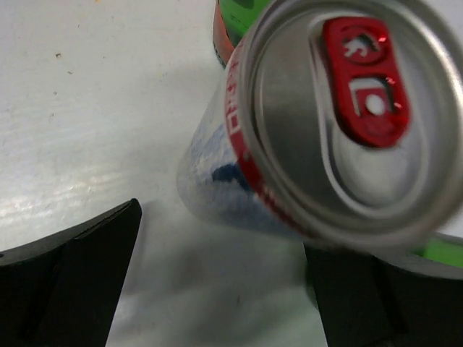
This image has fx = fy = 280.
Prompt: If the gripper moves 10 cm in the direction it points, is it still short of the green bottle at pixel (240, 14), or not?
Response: No.

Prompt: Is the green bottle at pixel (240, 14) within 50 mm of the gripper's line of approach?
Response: No.

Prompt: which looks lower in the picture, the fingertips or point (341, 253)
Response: Point (341, 253).

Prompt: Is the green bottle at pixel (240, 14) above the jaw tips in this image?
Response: Yes.

